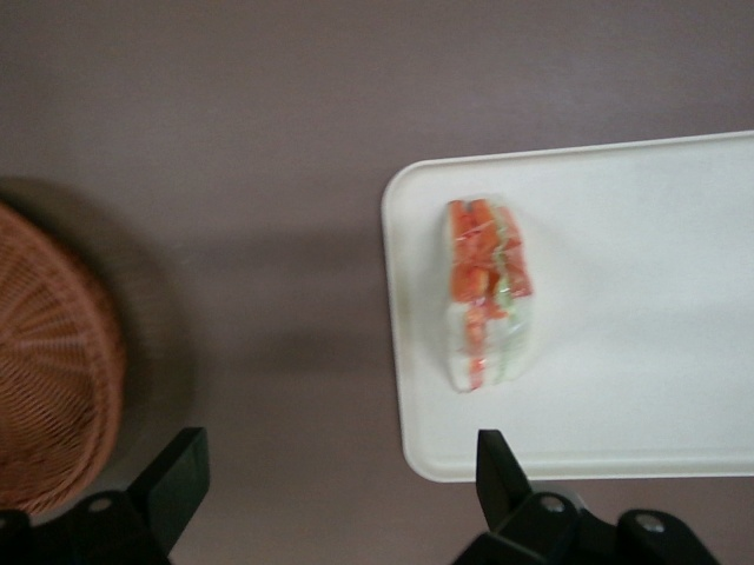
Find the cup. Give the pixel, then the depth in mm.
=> not visible
How far laterally do the gripper fingers have to travel to be aligned with the sandwich at pixel (487, 296)?
=> right 91 millimetres
